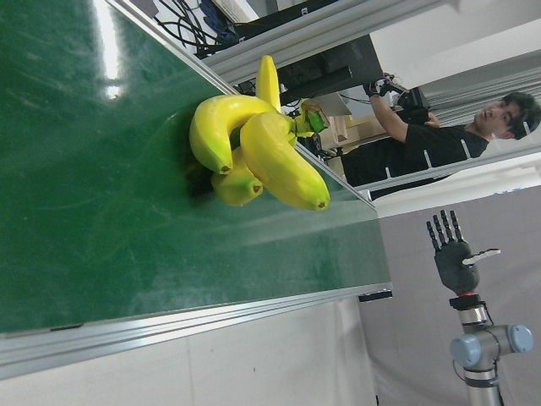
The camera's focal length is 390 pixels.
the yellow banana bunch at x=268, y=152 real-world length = 11.1 centimetres
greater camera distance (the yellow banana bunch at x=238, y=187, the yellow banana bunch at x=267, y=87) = the yellow banana bunch at x=267, y=87
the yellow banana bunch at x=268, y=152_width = 4.8 centimetres
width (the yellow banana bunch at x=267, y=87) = 3.2 centimetres
